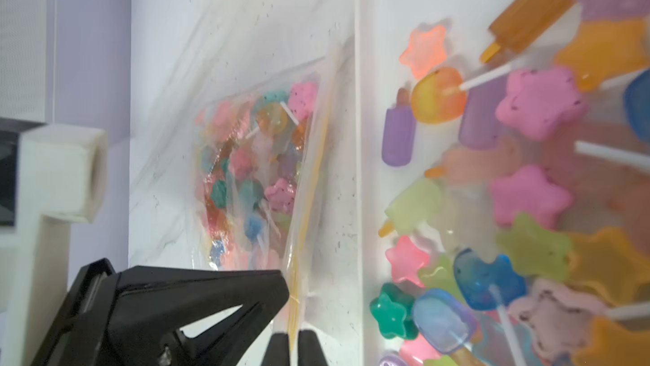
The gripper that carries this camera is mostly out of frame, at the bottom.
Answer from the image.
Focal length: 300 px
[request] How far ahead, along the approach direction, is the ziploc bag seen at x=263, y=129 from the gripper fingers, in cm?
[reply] That'd be 16.1 centimeters.
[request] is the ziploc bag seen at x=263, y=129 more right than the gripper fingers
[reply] No.
